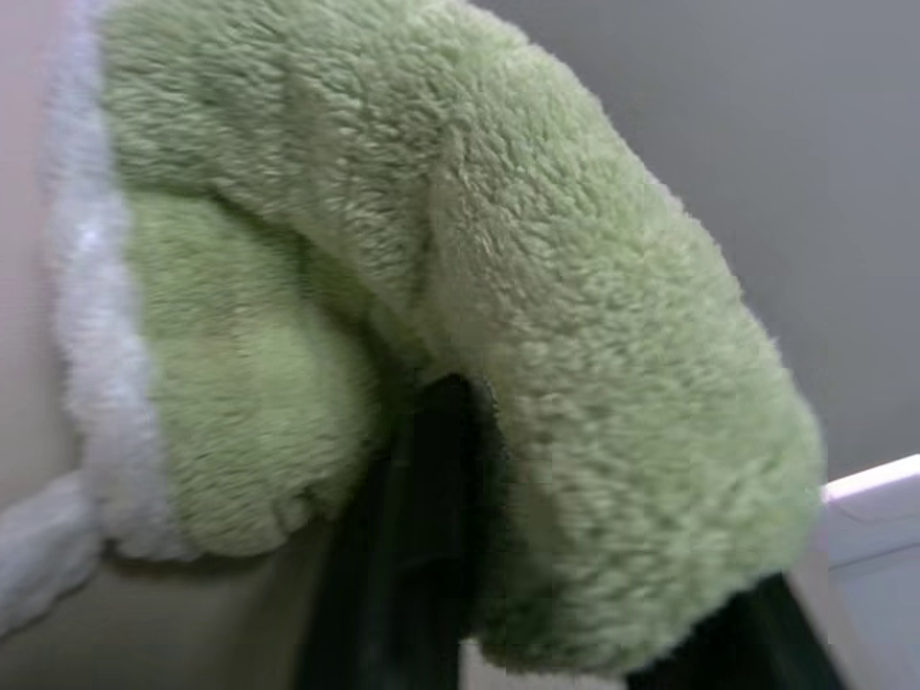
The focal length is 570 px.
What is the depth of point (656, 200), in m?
0.067
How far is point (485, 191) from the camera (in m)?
0.068
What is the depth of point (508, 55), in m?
0.072
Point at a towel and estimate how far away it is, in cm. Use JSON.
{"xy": [575, 332], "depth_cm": 6.0}
